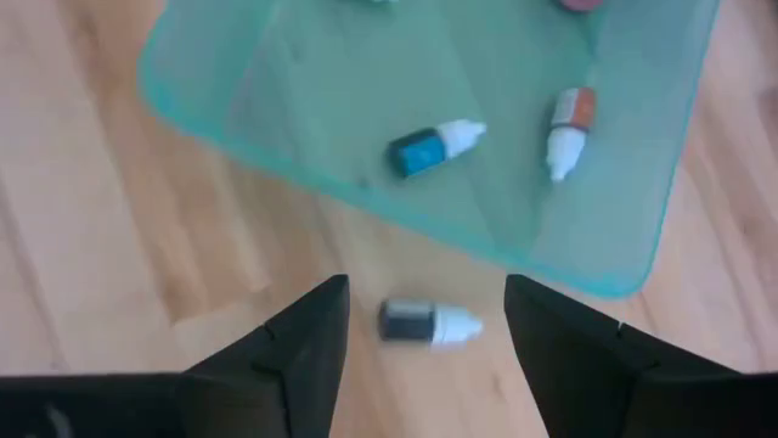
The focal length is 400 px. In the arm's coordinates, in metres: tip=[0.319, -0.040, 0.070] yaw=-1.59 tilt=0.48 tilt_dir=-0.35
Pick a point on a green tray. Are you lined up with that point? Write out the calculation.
Green tray: at (296, 79)
Going straight down, the gripper lands at: (382, 275)
Offset right in the image ≈ -0.044 m
Offset up in the image ≈ 0.095 m
Image right, in the arm's axes = (cos(yaw), sin(yaw)) = (cos(-1.59), sin(-1.59)) = (-0.019, -1.000)
Image up, in the arm's axes = (-sin(yaw), cos(yaw)) = (1.000, -0.019)
Move = offset right × image right + offset up × image up = -0.044 × (-0.019, -1.000) + 0.095 × (1.000, -0.019) = (0.096, 0.042) m
Goal = tip + move = (0.319, -0.040) + (0.096, 0.042) = (0.415, 0.002) m
Length of the move = √(0.096² + 0.042²) = 0.105 m
Lined up (within 0.02 m)? 0.105 ≥ 0.02, so no
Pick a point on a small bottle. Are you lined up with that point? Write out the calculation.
Small bottle: at (574, 114)
Going straight down, the gripper lands at: (382, 275)
Offset right in the image ≈ 0.093 m
Offset up in the image ≈ 0.080 m
Image right, in the arm's axes = (cos(yaw), sin(yaw)) = (cos(-1.59), sin(-1.59)) = (-0.019, -1.000)
Image up, in the arm's axes = (-sin(yaw), cos(yaw)) = (1.000, -0.019)
Move = offset right × image right + offset up × image up = 0.093 × (-0.019, -1.000) + 0.080 × (1.000, -0.019) = (0.078, -0.095) m
Goal = tip + move = (0.319, -0.040) + (0.078, -0.095) = (0.397, -0.135) m
Length of the move = √(0.078² + (-0.095)²) = 0.123 m
Lined up (within 0.02 m)? 0.123 ≥ 0.02, so no
